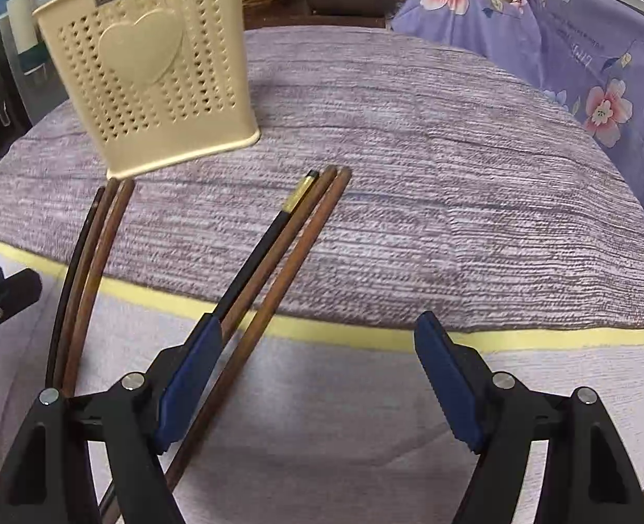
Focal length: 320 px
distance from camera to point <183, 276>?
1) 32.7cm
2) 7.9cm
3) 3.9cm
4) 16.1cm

4) 16.1cm

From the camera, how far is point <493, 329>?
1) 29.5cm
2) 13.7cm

2) 13.7cm

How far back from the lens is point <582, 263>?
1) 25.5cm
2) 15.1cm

2) 15.1cm

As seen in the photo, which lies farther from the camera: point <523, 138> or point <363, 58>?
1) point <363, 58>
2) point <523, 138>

1) point <363, 58>

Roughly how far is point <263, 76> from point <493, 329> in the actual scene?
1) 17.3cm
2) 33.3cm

2) 33.3cm

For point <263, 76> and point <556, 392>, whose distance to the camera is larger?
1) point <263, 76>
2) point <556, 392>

1) point <263, 76>

